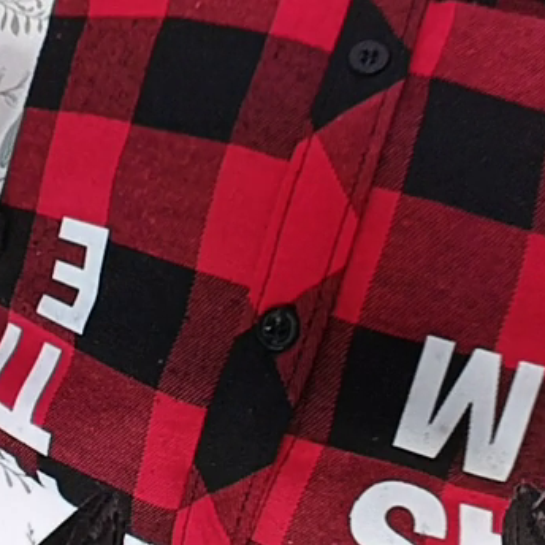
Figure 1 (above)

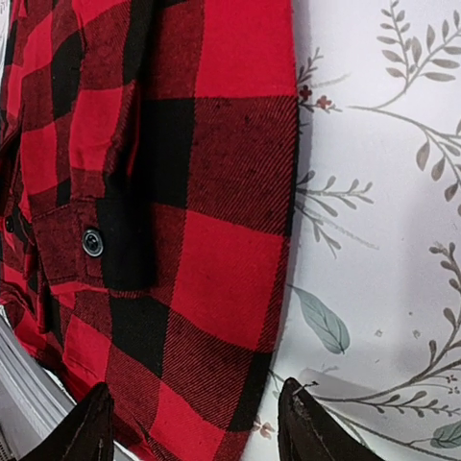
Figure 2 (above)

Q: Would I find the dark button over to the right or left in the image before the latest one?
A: Right.
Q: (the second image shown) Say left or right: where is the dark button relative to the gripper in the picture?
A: Left.
